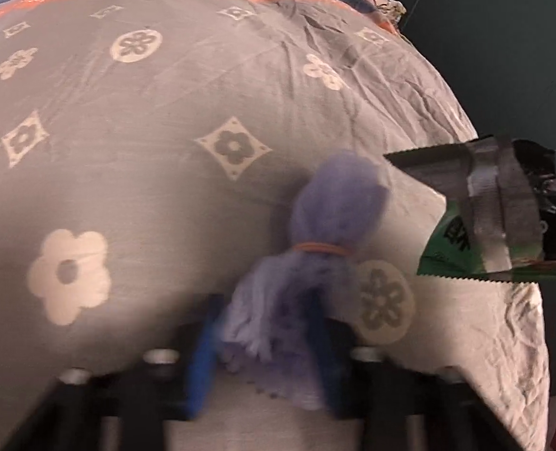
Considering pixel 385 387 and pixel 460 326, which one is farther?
pixel 460 326

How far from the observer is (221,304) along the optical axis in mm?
116

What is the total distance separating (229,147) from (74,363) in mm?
142

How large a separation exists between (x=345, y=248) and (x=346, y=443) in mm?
94

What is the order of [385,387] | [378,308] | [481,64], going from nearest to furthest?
[385,387] < [378,308] < [481,64]

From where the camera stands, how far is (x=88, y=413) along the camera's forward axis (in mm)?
54

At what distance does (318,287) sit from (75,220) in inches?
4.80

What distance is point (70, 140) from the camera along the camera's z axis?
14.1 cm

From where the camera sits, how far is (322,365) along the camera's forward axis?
8.3 cm

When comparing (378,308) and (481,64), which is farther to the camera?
(481,64)

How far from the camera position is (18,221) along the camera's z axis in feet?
0.363

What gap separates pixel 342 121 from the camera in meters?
0.204

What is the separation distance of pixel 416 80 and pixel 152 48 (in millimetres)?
247

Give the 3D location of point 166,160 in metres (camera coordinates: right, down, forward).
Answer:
(-0.062, -0.037, 0.152)

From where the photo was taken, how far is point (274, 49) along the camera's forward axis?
22.6 centimetres

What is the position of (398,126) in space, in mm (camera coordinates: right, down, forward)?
(103, -84, 224)

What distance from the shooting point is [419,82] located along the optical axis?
245mm

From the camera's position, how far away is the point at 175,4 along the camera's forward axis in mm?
241

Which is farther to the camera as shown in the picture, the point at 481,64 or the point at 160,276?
the point at 481,64

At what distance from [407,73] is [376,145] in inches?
4.79

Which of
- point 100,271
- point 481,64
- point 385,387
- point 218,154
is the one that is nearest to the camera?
point 385,387

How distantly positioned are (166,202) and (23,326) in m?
0.098

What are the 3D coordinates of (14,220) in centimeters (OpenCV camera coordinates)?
(-14.3, -0.4, 11.0)
